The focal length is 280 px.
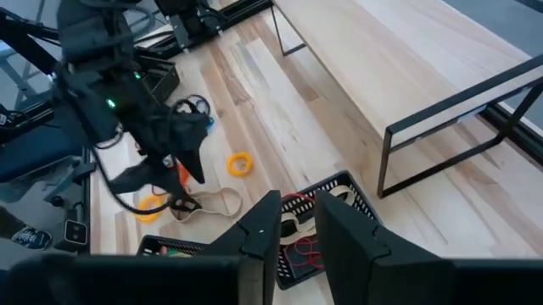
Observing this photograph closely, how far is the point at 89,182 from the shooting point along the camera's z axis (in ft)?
1.97

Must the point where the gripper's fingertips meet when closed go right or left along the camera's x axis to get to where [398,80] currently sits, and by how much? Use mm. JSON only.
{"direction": "right", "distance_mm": 148}

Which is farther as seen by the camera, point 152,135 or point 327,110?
point 327,110

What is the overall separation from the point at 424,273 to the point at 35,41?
33.45 inches

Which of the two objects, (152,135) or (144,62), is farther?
(144,62)

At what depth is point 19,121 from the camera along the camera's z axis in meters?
0.77

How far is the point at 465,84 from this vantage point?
317 mm

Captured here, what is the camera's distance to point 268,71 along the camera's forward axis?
634 millimetres

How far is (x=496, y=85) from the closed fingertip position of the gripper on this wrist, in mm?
285

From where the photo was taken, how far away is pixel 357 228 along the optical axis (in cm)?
7.1

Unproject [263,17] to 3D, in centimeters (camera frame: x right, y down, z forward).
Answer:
(-2.4, -37.4, 75.0)

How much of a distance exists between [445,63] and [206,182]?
42.0cm

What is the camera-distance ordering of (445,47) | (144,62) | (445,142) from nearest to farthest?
1. (445,47)
2. (445,142)
3. (144,62)

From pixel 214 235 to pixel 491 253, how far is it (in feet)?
1.30

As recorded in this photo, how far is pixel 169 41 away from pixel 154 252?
1.960 feet

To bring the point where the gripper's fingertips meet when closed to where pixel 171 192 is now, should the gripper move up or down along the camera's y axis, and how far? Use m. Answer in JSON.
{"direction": "down", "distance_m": 0.041}

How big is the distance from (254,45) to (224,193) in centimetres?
40.2

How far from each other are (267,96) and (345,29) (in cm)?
22.5

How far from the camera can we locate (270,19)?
735mm

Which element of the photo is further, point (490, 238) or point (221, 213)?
point (221, 213)

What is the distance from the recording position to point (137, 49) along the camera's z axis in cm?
72.8

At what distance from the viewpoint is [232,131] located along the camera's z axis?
0.57 meters

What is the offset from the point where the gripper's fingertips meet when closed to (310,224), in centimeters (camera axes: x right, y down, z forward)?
(4.8, 9.1, 31.9)

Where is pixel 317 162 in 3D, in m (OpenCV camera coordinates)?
(0.080, 0.015, 0.484)

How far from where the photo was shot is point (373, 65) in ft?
1.20

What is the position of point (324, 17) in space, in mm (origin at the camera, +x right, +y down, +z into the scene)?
(85, -222, 446)

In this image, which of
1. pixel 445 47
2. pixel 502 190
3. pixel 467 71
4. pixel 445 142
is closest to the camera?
pixel 467 71
